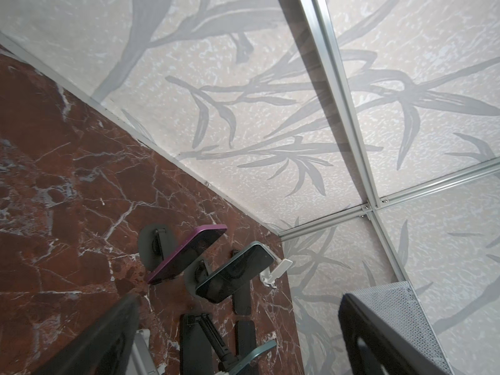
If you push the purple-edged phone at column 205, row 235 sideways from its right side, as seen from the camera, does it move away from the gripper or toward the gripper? away from the gripper
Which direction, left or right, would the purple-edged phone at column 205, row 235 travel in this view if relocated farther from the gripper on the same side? left
